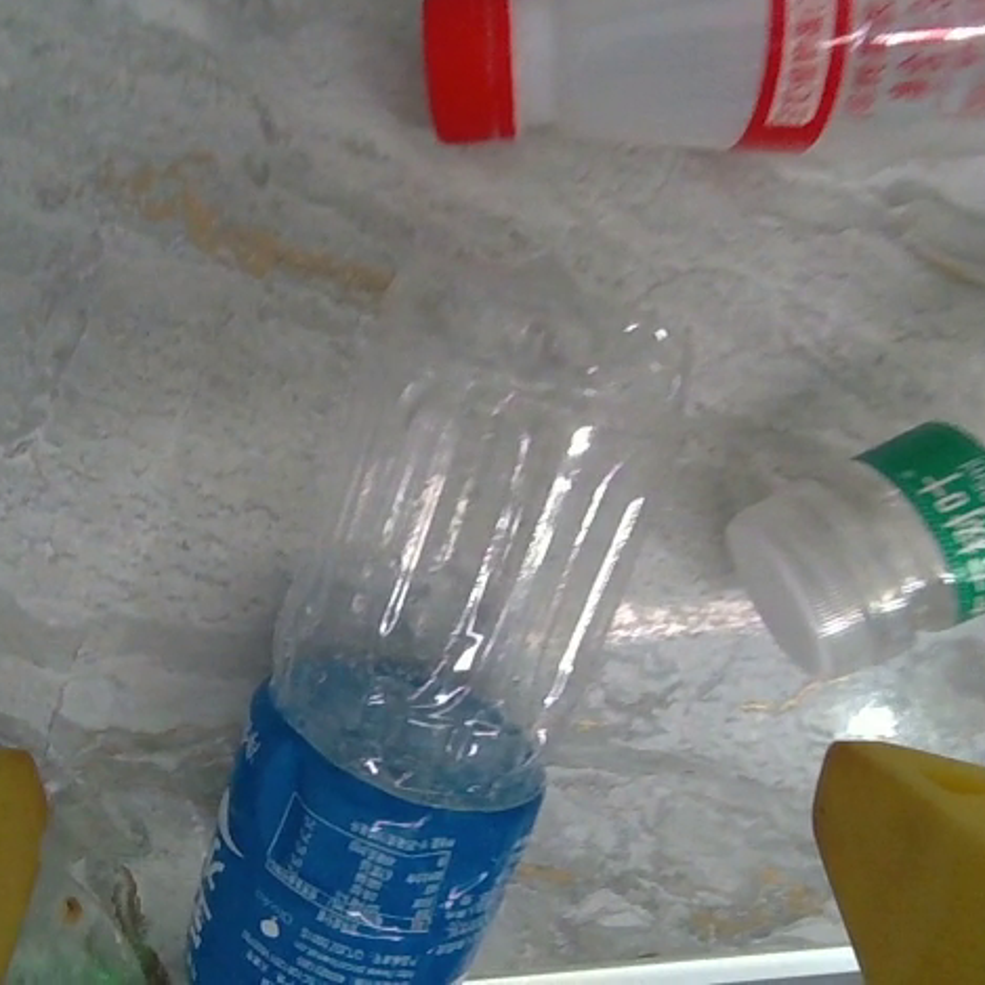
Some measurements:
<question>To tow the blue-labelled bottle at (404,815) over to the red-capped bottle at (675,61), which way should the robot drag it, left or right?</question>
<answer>right</answer>
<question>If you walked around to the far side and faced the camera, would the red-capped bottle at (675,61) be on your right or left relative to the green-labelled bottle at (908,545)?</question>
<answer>right</answer>
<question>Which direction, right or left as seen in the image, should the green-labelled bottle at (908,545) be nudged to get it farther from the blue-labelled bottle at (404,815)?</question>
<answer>right</answer>
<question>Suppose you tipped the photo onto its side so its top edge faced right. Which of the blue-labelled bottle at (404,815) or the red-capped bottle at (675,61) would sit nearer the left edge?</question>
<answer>the blue-labelled bottle</answer>
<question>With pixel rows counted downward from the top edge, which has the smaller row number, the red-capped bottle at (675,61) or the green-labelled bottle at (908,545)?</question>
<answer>the red-capped bottle</answer>
